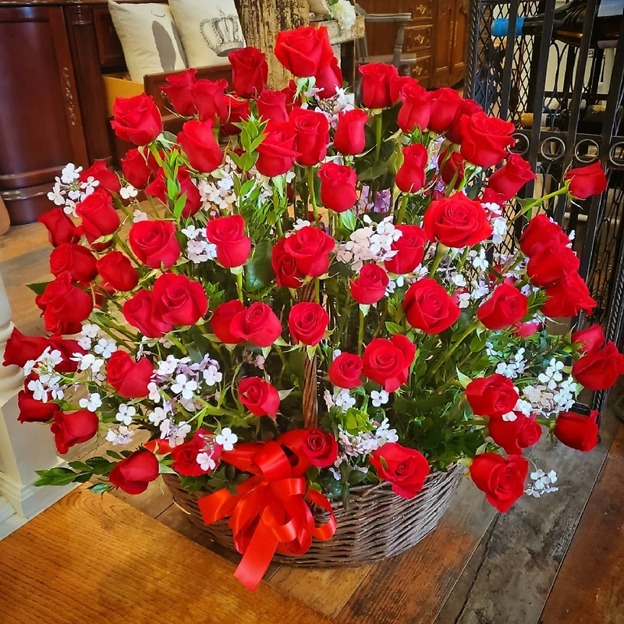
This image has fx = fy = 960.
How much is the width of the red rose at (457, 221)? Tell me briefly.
62 millimeters wide.
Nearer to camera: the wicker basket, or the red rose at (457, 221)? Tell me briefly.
Looks like the red rose.
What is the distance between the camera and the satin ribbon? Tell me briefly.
991 millimeters, roughly.
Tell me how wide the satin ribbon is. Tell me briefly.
roughly 138 millimeters
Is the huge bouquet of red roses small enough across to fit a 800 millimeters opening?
yes
